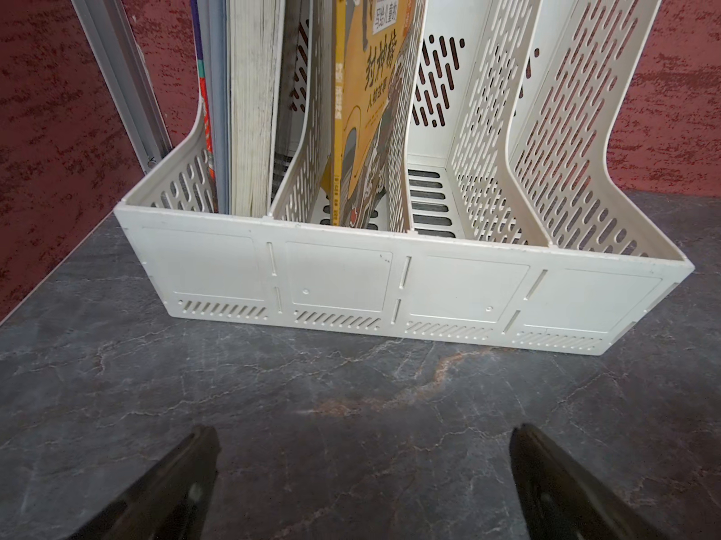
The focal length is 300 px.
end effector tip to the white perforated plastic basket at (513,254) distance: 12.4 cm
